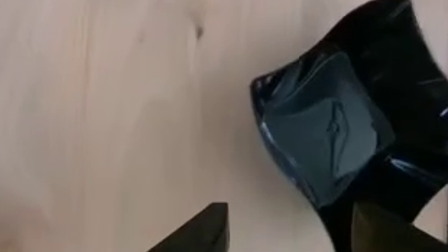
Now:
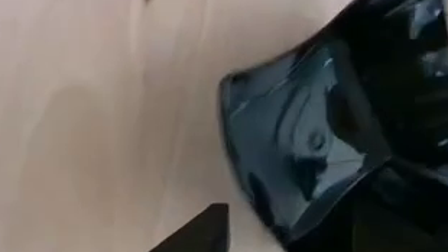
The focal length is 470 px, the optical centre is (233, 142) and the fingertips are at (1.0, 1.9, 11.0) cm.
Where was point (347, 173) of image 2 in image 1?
[362, 152]
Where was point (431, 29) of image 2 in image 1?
[411, 39]
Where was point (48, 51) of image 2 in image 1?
[137, 78]
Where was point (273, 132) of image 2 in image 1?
[296, 122]
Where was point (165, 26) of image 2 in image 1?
[213, 54]
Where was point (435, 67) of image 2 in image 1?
[420, 68]
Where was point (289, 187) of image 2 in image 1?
[315, 165]
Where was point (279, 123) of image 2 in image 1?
[300, 115]
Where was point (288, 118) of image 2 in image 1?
[306, 111]
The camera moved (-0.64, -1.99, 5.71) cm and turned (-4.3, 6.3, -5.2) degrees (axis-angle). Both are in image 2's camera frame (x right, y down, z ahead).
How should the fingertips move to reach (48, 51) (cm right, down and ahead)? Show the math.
In image 1: (137, 78)
Lens distortion: small
With the camera's turn undone = (137, 78) rotated by (4.3, -6.3, 5.2) degrees = (88, 28)
Disparity in x = 88 - 48 = 40 px
Pixels from centre = 88 - 233 = -145 px
Depth = (focal length * move right - pixels from centre * move ahead) / disparity = (470 * (-0.64) - (-145) * 5.71) / 40 = (-300.8 - (-827.95)) / 40 = 527.15 / 40 = 13.2 cm
Right of the camera = (x - centre x) * depth / focal length = (48 - 233) * 13.2 / 470 = -5.2 cm
Down from the camera = (y - centre y) * depth / focal length = (51 - 142) * 13.2 / 470 = -2.6 cm
From the fingertips = (right, down, depth) - fingertips = (-5.2, -2.6, 13.2) - (1.0, 1.9, 11.0) = (-6.2, -4.5, 2.2) cm
If I closed now, would that point be between the fingertips? no
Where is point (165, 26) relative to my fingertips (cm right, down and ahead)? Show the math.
In image 1: (213, 54)
Lens distortion: small
With the camera's turn undone = (213, 54) rotated by (4.3, -6.3, 5.2) degrees = (170, 12)
Disparity in y = 12 - 26 = -14 px
Pixels from centre = 12 - 142 = -130 px
Depth = (focal length * move down - pixels from centre * move ahead) / disparity = (470 * (-1.99) - (-130) * 5.71) / (-14) = (-935.3 - (-742.3)) / (-14) = -193 / (-14) = 13.8 cm
Right of the camera = (x - centre x) * depth / focal length = (165 - 233) * 13.8 / 470 = -2.0 cm
Down from the camera = (y - centre y) * depth / focal length = (26 - 142) * 13.8 / 470 = -3.4 cm
From the fingertips = (right, down, depth) - fingertips = (-2.0, -3.4, 13.8) - (1.0, 1.9, 11.0) = (-3.0, -5.3, 2.8) cm
If I closed now, would that point be between the fingertips? no
